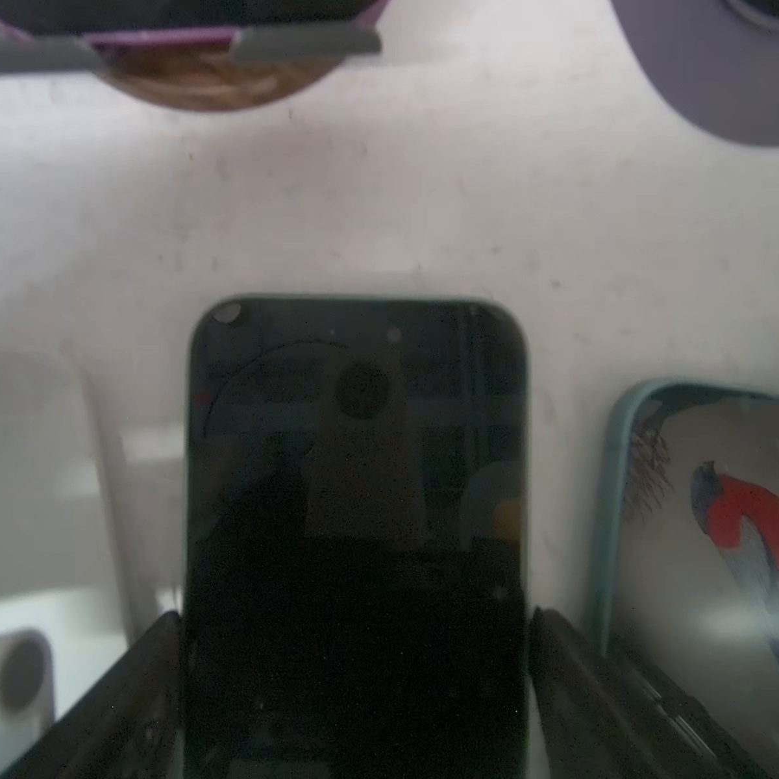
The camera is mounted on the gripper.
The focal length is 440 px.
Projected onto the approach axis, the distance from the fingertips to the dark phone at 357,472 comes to 8 mm.
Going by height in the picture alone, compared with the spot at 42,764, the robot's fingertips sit higher.
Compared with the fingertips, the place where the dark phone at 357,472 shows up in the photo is higher.
